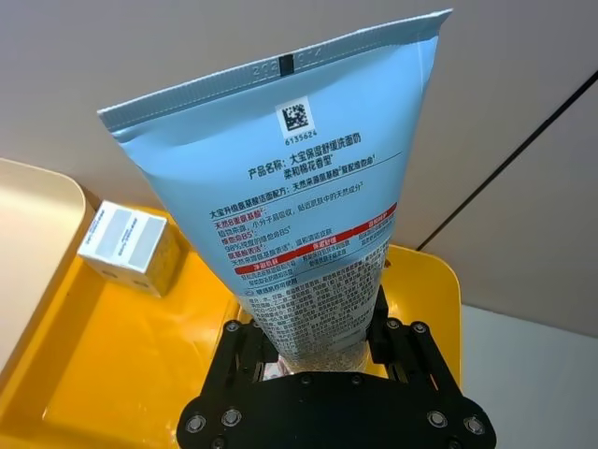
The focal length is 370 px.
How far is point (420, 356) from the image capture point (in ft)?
0.450

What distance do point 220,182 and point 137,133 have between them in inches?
0.76

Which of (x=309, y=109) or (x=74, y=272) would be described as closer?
(x=309, y=109)

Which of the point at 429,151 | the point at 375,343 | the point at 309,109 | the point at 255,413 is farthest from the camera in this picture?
the point at 429,151

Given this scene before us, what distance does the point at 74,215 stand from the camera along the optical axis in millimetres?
469

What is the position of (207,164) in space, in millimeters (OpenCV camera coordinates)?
(-20, -13, 79)

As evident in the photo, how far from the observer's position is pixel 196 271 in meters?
0.457

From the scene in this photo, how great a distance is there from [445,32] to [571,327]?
18.07 inches

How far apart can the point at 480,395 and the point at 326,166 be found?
469 mm

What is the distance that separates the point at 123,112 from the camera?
70mm

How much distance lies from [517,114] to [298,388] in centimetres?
18.7

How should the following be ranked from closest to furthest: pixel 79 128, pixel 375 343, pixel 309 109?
pixel 309 109
pixel 375 343
pixel 79 128

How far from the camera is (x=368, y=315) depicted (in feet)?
0.468

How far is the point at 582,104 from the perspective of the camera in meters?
0.188

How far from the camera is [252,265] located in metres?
0.101

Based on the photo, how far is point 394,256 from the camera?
38.8 centimetres

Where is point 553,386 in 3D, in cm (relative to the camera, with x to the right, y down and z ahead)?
(31.3, 20.1, 45.0)

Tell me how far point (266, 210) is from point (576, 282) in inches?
15.30

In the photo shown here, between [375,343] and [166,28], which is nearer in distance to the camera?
[375,343]

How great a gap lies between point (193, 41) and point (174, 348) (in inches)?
13.16

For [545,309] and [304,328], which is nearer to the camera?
[304,328]

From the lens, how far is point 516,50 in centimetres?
17.1

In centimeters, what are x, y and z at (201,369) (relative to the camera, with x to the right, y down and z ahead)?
(-11.2, 16.3, 41.2)
